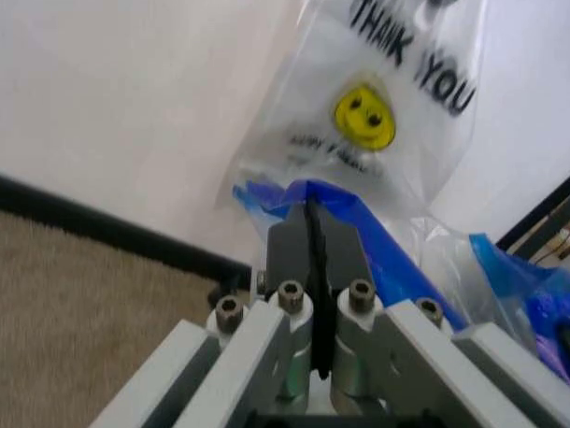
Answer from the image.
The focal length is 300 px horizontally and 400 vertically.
camera to the spot at pixel (504, 352) distance pls
No need to be exact.
0.07 m.
Using depth, how far is the spot at pixel (475, 12) from the spot at pixel (2, 360)? No need to be exact.
0.66 m.
Can you see whether the spot at pixel (90, 344) or the spot at pixel (173, 11) is farther from the camera?
The spot at pixel (90, 344).
Which one is deeper in the image, the spot at pixel (529, 321) or the spot at pixel (2, 360)?
The spot at pixel (2, 360).
Which has the larger depth value, the spot at pixel (475, 12) or the spot at pixel (76, 206)?
The spot at pixel (76, 206).
If I drew a straight line from the spot at pixel (504, 352) to the spot at pixel (173, 11), how long would it be? No need to be exact.
0.39 m.
